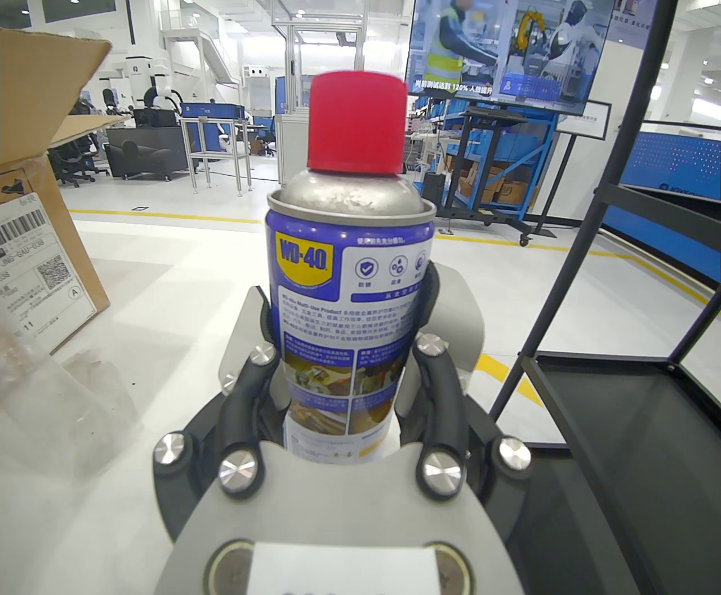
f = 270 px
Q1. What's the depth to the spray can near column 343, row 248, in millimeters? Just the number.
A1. 77

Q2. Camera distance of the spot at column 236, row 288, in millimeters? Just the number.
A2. 337

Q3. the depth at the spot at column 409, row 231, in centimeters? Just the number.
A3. 8.1

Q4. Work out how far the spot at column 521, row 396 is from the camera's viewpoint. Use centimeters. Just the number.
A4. 105.2

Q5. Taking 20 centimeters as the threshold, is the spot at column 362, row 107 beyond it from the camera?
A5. no

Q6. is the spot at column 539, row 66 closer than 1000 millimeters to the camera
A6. no

